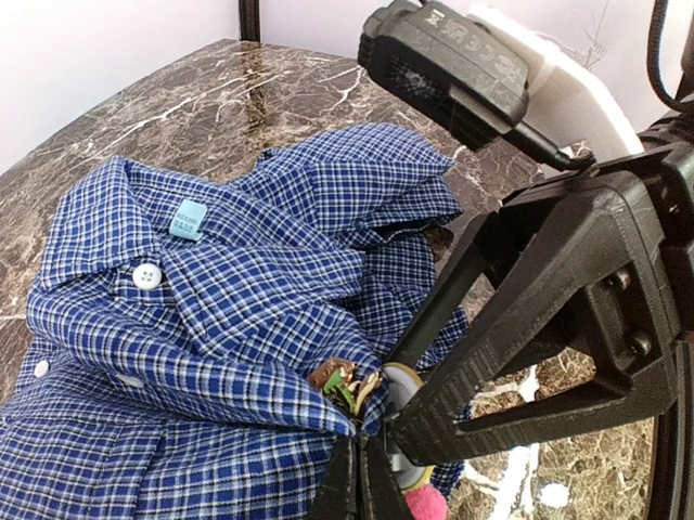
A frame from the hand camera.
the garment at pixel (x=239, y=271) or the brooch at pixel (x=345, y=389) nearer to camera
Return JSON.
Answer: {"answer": "brooch"}
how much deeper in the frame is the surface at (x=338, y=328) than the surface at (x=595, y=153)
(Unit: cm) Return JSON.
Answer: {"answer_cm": 3.9}
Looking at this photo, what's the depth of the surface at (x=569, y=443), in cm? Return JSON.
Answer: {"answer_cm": 18.1}
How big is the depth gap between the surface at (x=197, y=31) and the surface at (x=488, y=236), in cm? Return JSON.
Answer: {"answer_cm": 40.0}
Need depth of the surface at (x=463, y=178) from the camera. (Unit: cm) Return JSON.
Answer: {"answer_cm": 33.9}
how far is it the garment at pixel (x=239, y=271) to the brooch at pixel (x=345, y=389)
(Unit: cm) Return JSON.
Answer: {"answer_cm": 6.6}
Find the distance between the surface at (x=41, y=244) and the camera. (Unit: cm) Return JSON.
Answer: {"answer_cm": 25.9}
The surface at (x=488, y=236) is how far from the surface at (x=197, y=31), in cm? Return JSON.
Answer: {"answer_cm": 63.7}
